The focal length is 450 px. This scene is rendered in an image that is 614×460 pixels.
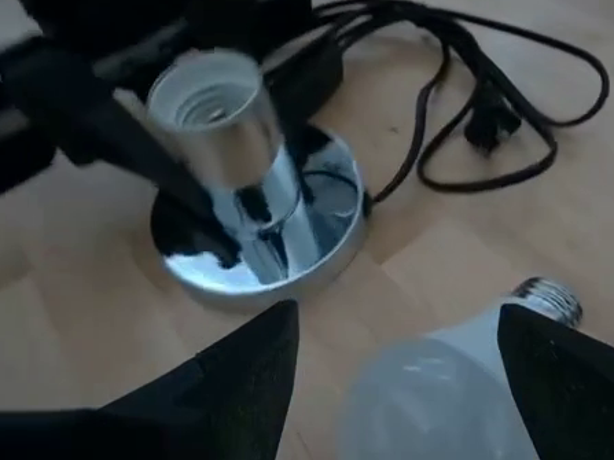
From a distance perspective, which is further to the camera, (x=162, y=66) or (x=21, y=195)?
(x=21, y=195)

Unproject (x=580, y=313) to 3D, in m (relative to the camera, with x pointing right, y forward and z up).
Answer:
(0.109, 0.165, -0.033)

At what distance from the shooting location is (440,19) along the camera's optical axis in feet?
0.865

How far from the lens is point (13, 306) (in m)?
0.226

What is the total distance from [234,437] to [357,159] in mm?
183

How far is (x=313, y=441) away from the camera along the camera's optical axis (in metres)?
0.164

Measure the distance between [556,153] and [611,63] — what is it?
0.080 meters

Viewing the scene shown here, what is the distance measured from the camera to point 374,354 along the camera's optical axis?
0.575 feet

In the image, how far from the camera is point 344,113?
0.255m

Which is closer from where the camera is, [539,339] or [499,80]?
[539,339]

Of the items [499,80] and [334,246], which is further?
[499,80]

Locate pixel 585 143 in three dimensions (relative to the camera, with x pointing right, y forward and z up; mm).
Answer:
(141, 211, 44)

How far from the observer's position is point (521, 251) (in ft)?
0.612

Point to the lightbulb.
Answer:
(469, 379)

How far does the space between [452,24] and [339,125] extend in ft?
0.312

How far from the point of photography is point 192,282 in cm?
19.9

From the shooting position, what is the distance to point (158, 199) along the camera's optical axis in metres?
0.225

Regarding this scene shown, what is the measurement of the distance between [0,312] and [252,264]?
0.127 m
